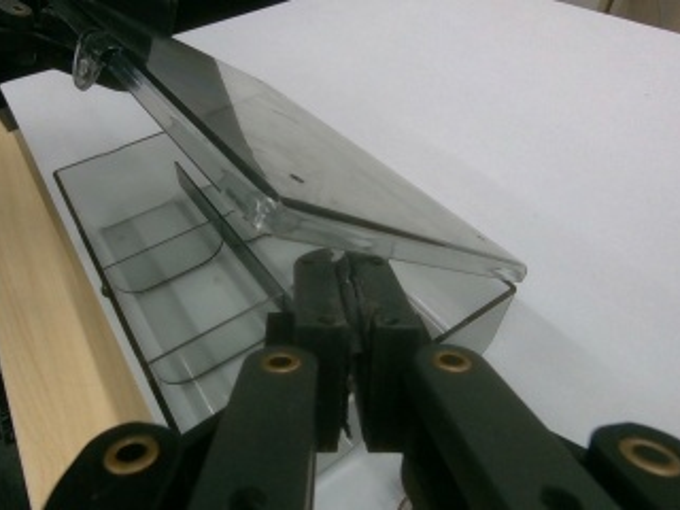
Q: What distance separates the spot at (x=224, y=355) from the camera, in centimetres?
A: 19.1 cm
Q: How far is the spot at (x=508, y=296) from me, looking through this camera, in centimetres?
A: 16.7 cm
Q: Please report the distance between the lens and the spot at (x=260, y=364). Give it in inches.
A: 2.7 in
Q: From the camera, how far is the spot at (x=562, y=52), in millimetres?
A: 398 mm
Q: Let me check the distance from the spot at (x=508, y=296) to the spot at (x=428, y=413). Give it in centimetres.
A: 11.3 cm
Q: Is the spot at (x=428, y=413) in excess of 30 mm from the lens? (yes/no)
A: Yes
